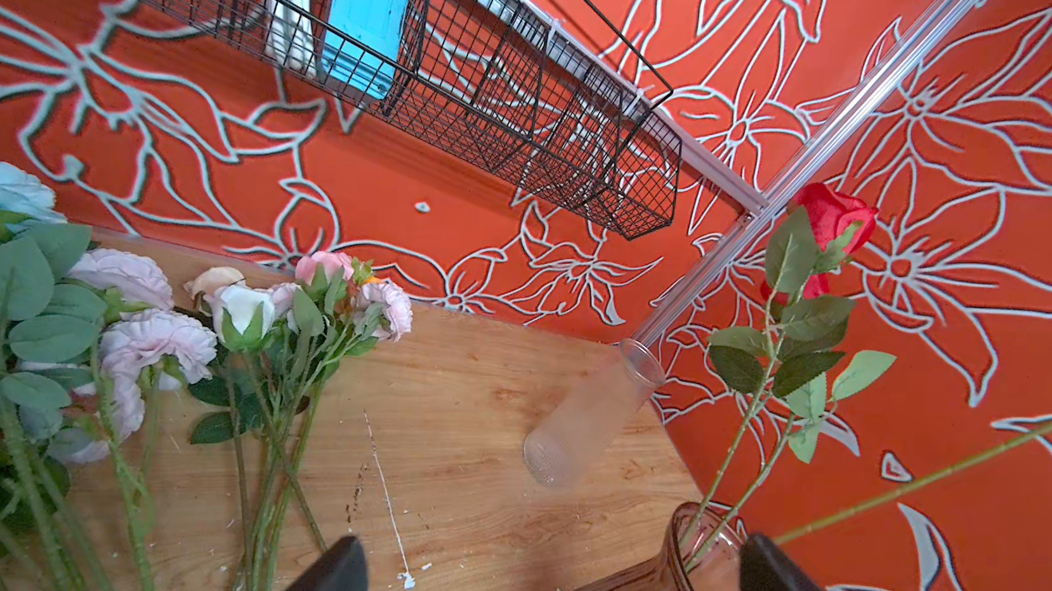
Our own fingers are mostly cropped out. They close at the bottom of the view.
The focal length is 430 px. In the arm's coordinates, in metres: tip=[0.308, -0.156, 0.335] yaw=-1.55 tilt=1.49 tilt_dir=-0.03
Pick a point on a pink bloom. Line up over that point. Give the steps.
Pink bloom: at (131, 272)
Going straight down, the gripper lands: below the picture
Offset right in the picture ≈ -0.247 m
Offset up in the picture ≈ 0.263 m
Picture right, in the arm's axes = (cos(yaw), sin(yaw)) = (cos(-1.55), sin(-1.55)) = (0.021, -1.000)
Picture up, in the arm's axes = (-sin(yaw), cos(yaw)) = (1.000, 0.021)
Move = offset right × picture right + offset up × picture up = -0.247 × (0.021, -1.000) + 0.263 × (1.000, 0.021) = (0.258, 0.253) m
Target = tip + move = (0.308, -0.156) + (0.258, 0.253) = (0.566, 0.097) m
Length of the move = √(0.258² + 0.253²) = 0.361 m
Lined up already (within 0.02 m)? 0.361 ≥ 0.02, so no
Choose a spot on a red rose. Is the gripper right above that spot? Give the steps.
Red rose: at (834, 209)
Going straight down, the gripper lands: below the picture
Offset right in the picture ≈ 0.183 m
Offset up in the picture ≈ 0.247 m
Picture right, in the arm's axes = (cos(yaw), sin(yaw)) = (cos(-1.55), sin(-1.55)) = (0.021, -1.000)
Picture up, in the arm's axes = (-sin(yaw), cos(yaw)) = (1.000, 0.021)
Move = offset right × picture right + offset up × picture up = 0.183 × (0.021, -1.000) + 0.247 × (1.000, 0.021) = (0.251, -0.178) m
Target = tip + move = (0.308, -0.156) + (0.251, -0.178) = (0.559, -0.334) m
Length of the move = √(0.251² + (-0.178)²) = 0.308 m
Lined up (within 0.02 m)? 0.308 ≥ 0.02, so no
